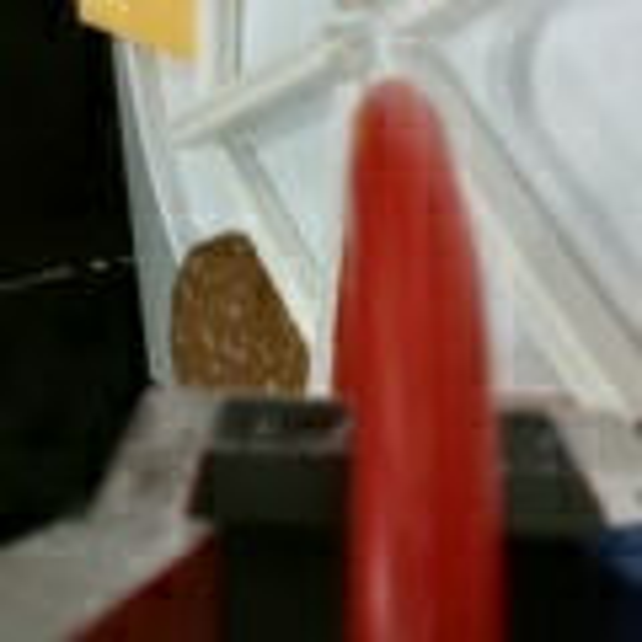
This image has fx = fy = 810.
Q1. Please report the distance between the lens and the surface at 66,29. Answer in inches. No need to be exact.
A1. 17

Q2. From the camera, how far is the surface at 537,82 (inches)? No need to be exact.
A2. 6

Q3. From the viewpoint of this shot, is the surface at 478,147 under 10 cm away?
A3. No

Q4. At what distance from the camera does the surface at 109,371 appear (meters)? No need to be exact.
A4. 0.53

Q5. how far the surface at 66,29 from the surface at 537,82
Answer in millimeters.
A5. 361

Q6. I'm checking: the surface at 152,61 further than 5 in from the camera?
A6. Yes

